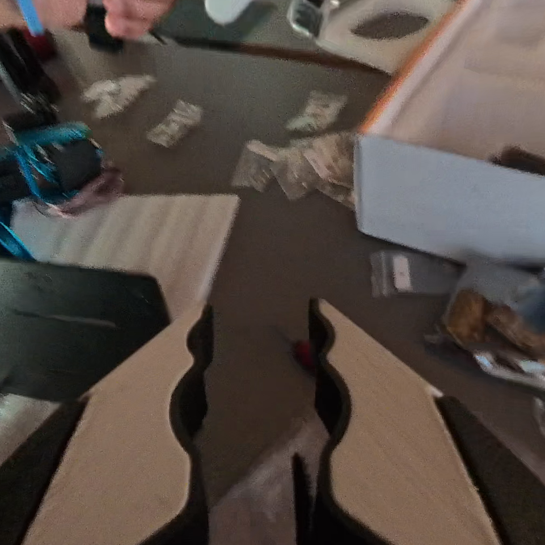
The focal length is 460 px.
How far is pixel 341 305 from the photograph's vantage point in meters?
0.340

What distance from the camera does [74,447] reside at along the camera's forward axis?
77 mm

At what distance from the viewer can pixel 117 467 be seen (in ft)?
0.240

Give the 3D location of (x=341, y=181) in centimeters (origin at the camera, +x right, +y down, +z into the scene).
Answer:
(6.1, -7.4, 42.5)

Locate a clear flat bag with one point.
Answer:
(253,531)

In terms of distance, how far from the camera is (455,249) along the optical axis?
1.105 feet

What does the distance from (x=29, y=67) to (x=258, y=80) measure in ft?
0.933

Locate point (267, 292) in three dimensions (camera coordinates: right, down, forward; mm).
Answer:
(-4, 20, 360)

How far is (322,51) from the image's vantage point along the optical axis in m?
0.580

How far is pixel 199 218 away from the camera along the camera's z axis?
0.431 metres

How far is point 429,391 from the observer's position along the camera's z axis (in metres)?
0.093

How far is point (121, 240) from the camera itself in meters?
0.431
